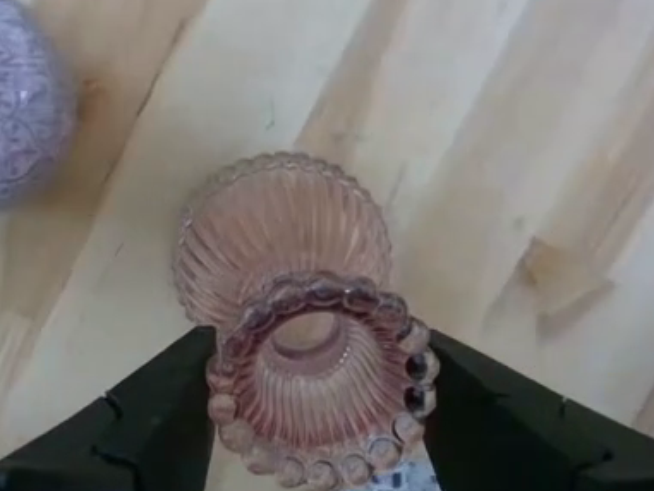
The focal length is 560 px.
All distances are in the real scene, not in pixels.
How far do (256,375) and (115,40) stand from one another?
11.3cm

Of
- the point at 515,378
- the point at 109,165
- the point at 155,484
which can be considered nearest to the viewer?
the point at 155,484

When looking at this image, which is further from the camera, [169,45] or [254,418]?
[169,45]

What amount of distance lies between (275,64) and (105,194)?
67mm

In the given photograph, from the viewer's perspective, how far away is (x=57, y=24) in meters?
0.154

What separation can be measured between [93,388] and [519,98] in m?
0.177

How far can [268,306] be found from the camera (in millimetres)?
103

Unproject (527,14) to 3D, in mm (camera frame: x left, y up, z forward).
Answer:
(-68, 79, 200)

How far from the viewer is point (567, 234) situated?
0.221 metres

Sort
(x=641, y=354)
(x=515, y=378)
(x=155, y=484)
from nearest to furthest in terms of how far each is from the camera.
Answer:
(x=155, y=484) < (x=515, y=378) < (x=641, y=354)

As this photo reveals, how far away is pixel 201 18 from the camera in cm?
16.7

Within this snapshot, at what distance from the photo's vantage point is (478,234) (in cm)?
20.9

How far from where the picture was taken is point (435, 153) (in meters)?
0.198

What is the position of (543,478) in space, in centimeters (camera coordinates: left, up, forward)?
(-2.5, -2.7, 6.6)

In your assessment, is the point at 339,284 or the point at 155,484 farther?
the point at 339,284

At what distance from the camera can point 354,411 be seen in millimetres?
109

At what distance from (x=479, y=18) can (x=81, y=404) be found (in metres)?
0.186

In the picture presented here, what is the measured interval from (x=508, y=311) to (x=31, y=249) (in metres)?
0.170

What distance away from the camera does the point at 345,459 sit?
0.104m

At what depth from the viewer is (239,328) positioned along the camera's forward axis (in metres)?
0.101

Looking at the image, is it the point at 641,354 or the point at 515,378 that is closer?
the point at 515,378

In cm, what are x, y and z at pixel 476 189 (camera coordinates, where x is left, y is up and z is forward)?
(-5.2, 2.0, 20.5)

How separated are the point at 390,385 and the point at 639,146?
0.169 metres
